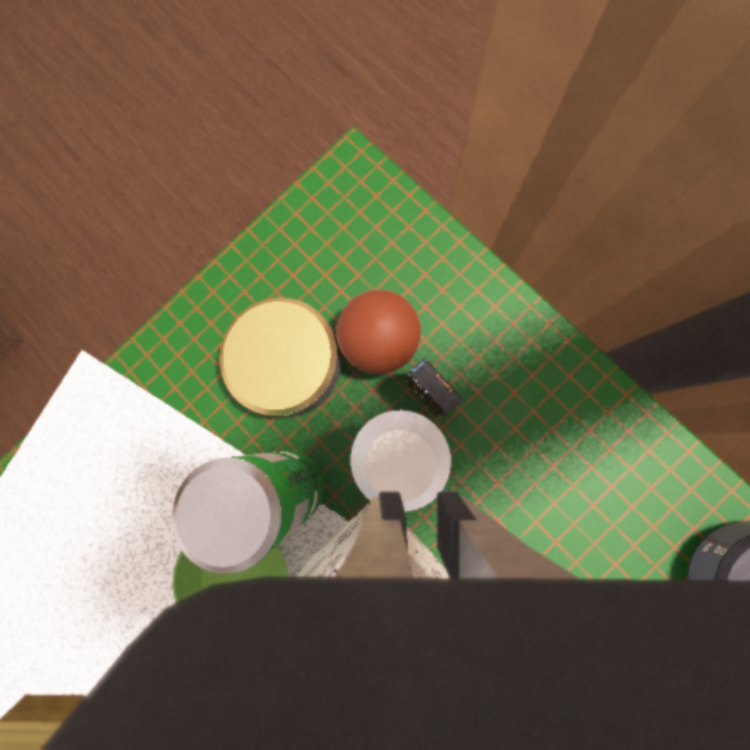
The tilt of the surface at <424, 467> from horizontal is 0°.
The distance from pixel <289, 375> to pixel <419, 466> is 15 cm.
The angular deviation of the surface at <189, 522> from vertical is 90°.
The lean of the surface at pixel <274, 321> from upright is 90°.
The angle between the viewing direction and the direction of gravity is 8°.
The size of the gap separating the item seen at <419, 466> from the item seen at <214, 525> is 3 cm.
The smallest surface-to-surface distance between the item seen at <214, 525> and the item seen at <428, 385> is 9 cm.
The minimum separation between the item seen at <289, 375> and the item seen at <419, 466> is 4 cm.
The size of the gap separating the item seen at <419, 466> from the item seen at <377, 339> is 3 cm.
